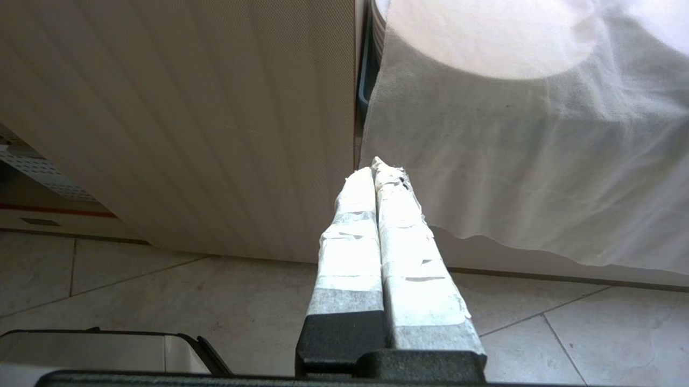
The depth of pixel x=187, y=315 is sixty-eight centimetres.
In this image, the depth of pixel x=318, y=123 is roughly thirty-two centimetres.
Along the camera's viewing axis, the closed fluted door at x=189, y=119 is thirty-four centimetres out.
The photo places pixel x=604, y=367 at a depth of sixty centimetres.
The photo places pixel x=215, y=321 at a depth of sixty-seven centimetres.
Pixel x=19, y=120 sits thirty-seven centimetres from the camera.
